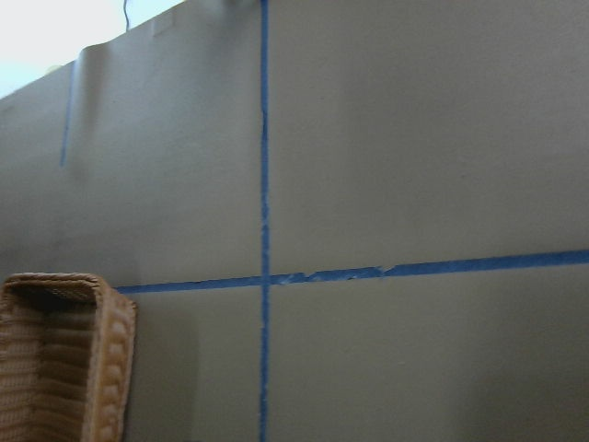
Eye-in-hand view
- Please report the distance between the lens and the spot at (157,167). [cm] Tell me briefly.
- From where the picture was taken, the spot at (157,167) is about 57 cm away.
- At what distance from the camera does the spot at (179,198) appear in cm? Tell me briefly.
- The camera sees the spot at (179,198) at a depth of 54 cm.
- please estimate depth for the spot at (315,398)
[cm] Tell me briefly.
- The spot at (315,398) lies at roughly 40 cm from the camera.
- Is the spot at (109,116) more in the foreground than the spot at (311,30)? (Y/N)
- N
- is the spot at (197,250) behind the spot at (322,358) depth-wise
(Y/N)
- Y
